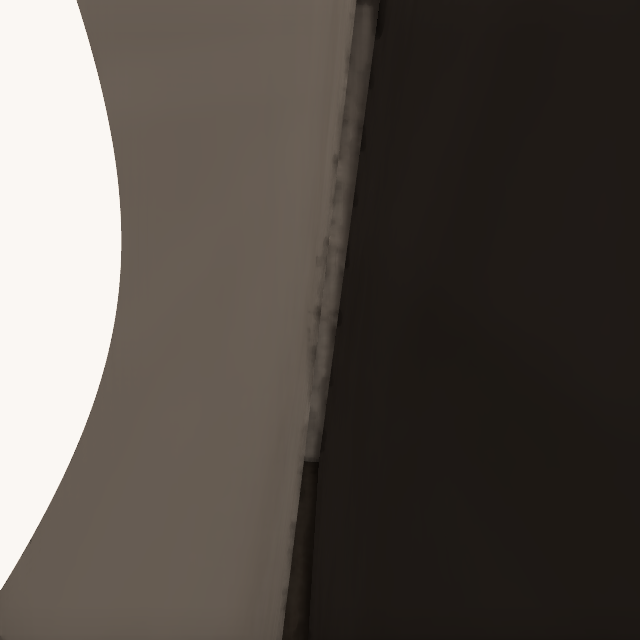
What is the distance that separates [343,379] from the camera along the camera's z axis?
0.98 meters

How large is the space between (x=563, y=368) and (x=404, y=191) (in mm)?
354

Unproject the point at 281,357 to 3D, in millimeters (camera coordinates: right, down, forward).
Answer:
(-12, 12, 96)

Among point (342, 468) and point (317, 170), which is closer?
point (317, 170)

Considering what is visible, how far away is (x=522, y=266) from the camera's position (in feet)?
0.47

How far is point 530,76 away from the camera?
0.15 m

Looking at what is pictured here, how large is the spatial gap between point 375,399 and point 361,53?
1.62 metres

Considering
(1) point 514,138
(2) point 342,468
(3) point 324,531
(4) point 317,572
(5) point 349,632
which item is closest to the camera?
(1) point 514,138

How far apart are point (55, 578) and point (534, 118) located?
0.673 feet

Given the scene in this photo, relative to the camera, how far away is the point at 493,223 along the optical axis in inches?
6.83

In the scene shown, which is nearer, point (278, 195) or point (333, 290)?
point (278, 195)

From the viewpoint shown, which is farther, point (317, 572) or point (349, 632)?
point (317, 572)

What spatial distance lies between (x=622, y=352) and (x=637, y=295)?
1.7cm

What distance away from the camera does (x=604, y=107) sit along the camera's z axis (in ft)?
0.35

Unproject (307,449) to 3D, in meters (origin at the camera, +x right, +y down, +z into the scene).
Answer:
(-0.082, 0.854, 2.048)

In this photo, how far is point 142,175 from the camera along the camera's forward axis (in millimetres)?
18

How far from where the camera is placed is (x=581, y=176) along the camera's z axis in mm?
115

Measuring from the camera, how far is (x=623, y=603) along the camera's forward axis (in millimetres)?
83

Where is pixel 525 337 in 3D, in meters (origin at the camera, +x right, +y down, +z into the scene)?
(0.090, 0.008, 0.135)

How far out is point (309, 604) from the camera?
1305mm

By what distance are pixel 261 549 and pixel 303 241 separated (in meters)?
0.11

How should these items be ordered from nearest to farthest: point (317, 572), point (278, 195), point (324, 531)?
point (278, 195) → point (324, 531) → point (317, 572)

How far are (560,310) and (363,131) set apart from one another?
1.56 metres
